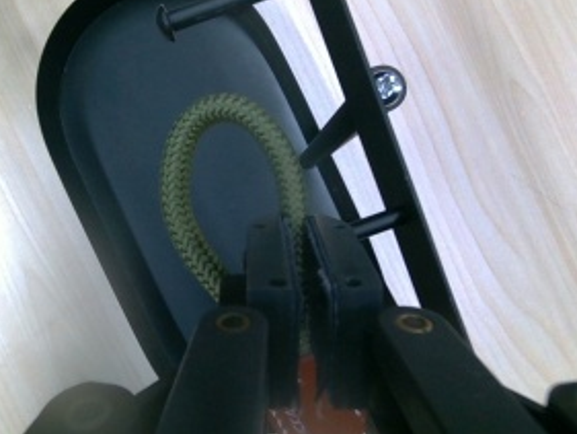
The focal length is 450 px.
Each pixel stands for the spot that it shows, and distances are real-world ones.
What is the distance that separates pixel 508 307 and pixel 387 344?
0.932ft

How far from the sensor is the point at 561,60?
0.309 metres

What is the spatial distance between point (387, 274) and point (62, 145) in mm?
231

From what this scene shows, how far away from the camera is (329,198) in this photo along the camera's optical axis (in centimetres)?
29.8

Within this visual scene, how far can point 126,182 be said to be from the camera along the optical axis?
0.289 m

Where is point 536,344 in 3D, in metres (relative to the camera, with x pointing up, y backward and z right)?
(-0.088, -0.317, 0.170)

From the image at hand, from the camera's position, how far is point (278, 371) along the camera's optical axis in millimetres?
77

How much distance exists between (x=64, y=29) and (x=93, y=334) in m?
0.196

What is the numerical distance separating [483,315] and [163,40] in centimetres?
28.3

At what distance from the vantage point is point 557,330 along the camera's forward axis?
1.042 feet

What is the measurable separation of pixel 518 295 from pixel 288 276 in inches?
11.18

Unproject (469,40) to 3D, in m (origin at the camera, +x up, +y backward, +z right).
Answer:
(0.116, -0.304, 0.118)

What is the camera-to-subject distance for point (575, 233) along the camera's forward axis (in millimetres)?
315

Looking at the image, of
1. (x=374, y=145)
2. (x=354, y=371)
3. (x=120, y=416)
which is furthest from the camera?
(x=374, y=145)

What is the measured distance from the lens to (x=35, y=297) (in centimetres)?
28.8

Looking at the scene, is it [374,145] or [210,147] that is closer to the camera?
[374,145]

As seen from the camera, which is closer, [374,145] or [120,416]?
[120,416]

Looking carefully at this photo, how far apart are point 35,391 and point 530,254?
350 millimetres

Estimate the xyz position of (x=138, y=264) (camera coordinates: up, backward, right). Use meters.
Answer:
(-0.032, -0.291, -0.100)

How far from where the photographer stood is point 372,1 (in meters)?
0.299

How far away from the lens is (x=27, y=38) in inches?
11.12

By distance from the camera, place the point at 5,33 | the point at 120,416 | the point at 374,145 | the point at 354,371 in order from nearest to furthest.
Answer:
1. the point at 120,416
2. the point at 354,371
3. the point at 374,145
4. the point at 5,33

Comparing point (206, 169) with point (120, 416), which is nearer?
point (120, 416)
